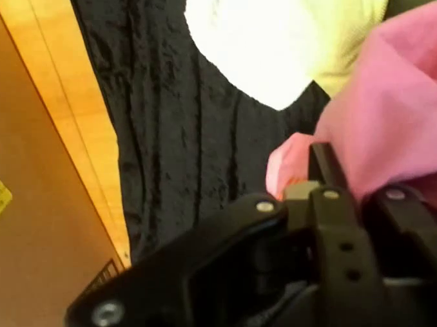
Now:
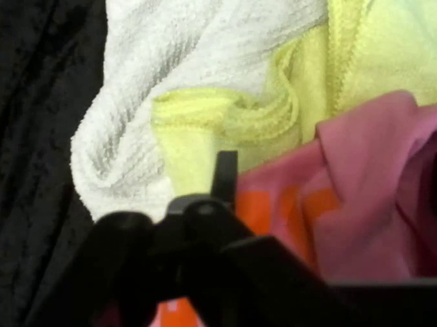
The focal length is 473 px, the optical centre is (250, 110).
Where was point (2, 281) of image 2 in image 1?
[175, 144]
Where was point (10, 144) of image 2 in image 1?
[141, 43]
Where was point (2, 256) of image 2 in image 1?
[168, 127]
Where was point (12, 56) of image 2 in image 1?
out of view
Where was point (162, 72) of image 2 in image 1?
out of view
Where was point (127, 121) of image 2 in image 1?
out of view
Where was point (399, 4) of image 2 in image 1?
out of view
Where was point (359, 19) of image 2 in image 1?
out of view
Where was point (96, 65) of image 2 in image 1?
out of view
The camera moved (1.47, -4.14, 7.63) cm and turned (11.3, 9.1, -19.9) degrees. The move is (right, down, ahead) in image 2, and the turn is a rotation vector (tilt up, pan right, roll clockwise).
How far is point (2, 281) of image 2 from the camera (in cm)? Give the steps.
Match in image 1: (175, 144)
Lens distortion: small
With the camera's turn undone = (175, 144) rotated by (-11.3, -9.1, 19.9) degrees = (69, 198)
Parallax in y = 198 - 281 = -83 px
Pixels from centre = 198 - 110 = 88 px
Depth = (focal length · move down - pixels from centre · move ahead) / parallax = (473 · (-4.14) - 88 · 7.63) / (-83) = (-1958.22 - 671.44) / (-83) = -2629.66 / (-83) = 31.7 cm
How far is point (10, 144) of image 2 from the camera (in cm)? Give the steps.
Match in image 1: (141, 43)
Lens distortion: small
With the camera's turn undone = (141, 43) rotated by (-11.3, -9.1, 19.9) degrees = (77, 87)
Parallax in x = 77 - 10 = 67 px
Pixels from centre = 77 - 250 = -173 px
Depth = (focal length · move right - pixels from centre · move ahead) / parallax = (473 · 1.47 - (-173) · 7.63) / 67 = (695.31 - (-1319.99)) / 67 = 2015.3 / 67 = 30.1 cm
